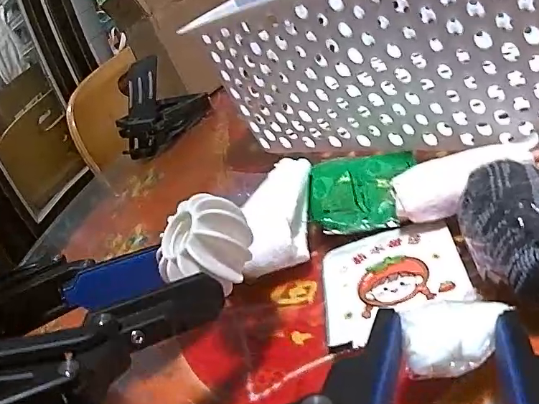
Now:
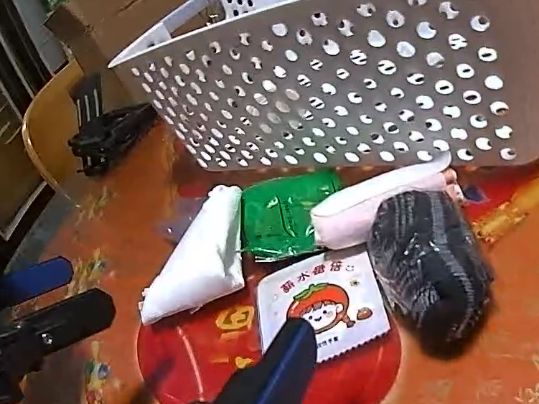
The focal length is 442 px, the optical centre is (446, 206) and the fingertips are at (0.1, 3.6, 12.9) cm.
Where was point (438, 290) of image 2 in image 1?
out of view
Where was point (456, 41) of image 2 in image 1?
out of view
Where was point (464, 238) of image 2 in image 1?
out of view
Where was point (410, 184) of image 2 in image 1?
[501, 156]
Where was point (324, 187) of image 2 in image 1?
[400, 166]
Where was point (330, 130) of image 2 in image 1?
[412, 108]
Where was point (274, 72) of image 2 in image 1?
[362, 40]
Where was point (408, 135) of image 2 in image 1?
[493, 114]
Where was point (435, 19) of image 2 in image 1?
out of view
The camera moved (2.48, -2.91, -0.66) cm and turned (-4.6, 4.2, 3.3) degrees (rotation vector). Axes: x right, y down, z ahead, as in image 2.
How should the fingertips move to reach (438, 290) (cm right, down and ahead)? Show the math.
Match in image 1: out of view, so can't triangulate
Depth ≈ 15.5 cm
Right of the camera = (x - centre x) · depth / focal length = (438 - 446) · 15.5 / 442 = -0.3 cm
Down from the camera = (y - centre y) · depth / focal length = (290 - 206) · 15.5 / 442 = 2.9 cm
From the fingertips = (right, down, depth) - fingertips = (-0.3, 2.9, 15.5) - (0.1, 3.6, 12.9) = (-0.4, -0.7, 2.6) cm
Between the fingers? no
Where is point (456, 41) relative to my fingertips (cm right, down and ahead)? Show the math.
Match in image 1: out of view, so can't triangulate
Depth ≈ 17.9 cm
Right of the camera ≈ 0.4 cm
Down from the camera ≈ -7.1 cm
From the fingertips = (right, down, depth) - fingertips = (0.4, -7.1, 17.9) - (0.1, 3.6, 12.9) = (0.3, -10.7, 5.0) cm
Between the fingers? no
